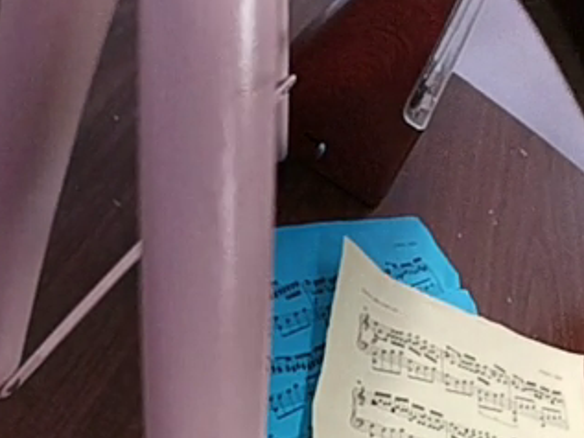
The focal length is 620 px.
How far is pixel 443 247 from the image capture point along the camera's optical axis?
1.388 ft

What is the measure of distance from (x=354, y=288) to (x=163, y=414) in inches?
11.41

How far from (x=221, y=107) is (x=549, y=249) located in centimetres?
50.4

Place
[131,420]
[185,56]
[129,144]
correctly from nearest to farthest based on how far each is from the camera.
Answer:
1. [185,56]
2. [131,420]
3. [129,144]

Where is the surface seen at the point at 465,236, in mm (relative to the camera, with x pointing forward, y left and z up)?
(446, -127, -10)

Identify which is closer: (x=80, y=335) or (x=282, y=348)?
(x=80, y=335)

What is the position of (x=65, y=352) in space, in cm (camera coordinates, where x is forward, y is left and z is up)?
(24.5, 9.6, -5.6)

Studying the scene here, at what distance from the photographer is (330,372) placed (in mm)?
301

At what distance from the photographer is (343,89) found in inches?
14.63

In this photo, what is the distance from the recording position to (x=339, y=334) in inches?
12.56

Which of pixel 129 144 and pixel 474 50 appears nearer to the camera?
pixel 129 144

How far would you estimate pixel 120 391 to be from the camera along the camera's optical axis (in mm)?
246

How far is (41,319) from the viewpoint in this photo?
250 mm

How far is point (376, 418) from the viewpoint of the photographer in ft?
0.977

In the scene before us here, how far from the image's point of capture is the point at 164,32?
0.175 ft

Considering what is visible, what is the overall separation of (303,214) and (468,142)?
24.1 centimetres

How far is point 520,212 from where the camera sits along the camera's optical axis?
51.4cm

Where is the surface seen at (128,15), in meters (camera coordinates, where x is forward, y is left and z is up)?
(0.436, 0.117, 0.154)

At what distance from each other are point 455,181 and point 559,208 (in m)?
0.145

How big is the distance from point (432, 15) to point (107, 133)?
0.644 ft

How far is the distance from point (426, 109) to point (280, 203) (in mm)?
107

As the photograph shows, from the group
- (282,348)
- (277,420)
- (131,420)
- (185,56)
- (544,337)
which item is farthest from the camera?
(544,337)
